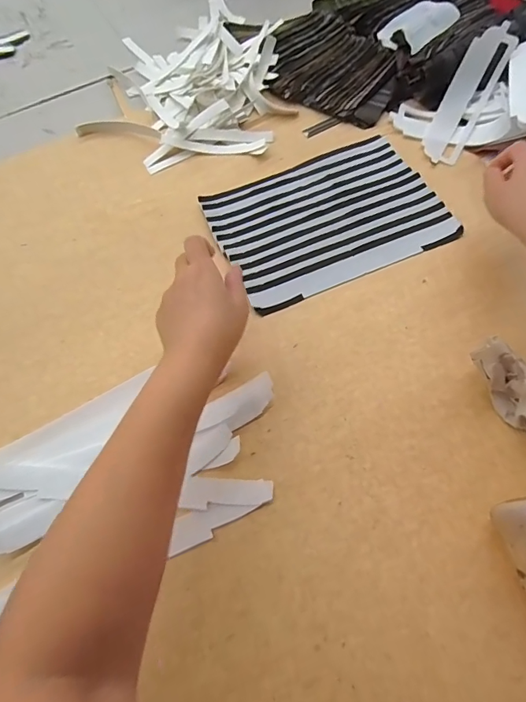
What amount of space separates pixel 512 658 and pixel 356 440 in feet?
0.62

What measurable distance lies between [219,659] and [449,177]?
55.1 cm

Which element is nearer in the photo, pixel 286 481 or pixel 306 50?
pixel 286 481

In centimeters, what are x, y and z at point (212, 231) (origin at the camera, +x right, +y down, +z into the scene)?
(-5.9, -13.9, 49.2)

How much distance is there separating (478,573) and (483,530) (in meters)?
0.03

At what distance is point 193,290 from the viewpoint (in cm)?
33.7

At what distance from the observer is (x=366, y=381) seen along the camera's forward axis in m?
0.41

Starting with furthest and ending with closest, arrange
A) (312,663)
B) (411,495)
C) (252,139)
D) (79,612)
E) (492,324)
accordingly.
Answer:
1. (252,139)
2. (492,324)
3. (411,495)
4. (312,663)
5. (79,612)

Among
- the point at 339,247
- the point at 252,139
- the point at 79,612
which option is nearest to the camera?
the point at 79,612

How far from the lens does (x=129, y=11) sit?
0.69m

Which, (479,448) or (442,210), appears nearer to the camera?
(479,448)

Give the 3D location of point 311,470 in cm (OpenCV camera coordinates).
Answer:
(4.4, 10.7, 37.9)

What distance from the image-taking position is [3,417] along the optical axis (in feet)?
1.32

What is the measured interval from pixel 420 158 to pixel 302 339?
29.6 centimetres

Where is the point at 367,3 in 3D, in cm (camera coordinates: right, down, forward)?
(16.1, -53.6, 65.1)

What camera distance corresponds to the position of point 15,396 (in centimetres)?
41.2

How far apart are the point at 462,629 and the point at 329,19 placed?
76.7 cm

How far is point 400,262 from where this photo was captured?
1.545ft

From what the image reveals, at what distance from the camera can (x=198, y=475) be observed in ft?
1.24

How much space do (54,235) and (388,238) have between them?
1.297 feet

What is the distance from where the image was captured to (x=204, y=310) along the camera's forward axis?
32.6 cm

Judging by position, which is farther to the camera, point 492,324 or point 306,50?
point 306,50

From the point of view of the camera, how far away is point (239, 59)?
0.61 metres
